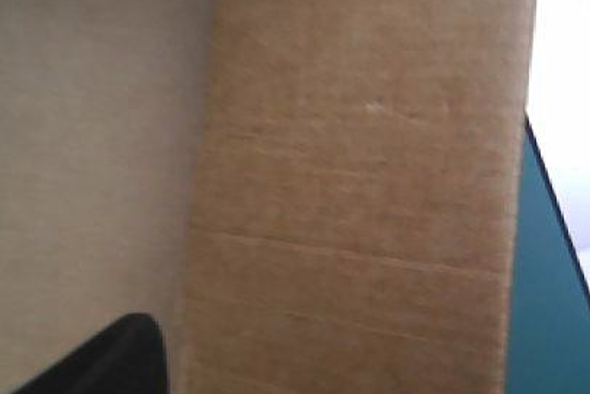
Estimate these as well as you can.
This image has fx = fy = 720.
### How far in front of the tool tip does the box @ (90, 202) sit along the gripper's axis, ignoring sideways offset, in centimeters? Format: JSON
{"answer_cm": 14.5}

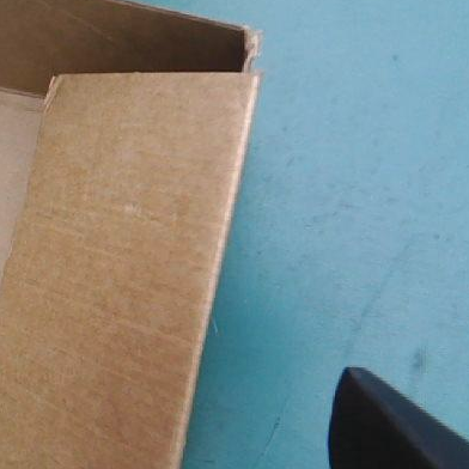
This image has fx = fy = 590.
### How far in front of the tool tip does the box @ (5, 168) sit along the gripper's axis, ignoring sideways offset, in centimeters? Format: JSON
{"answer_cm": 20.4}

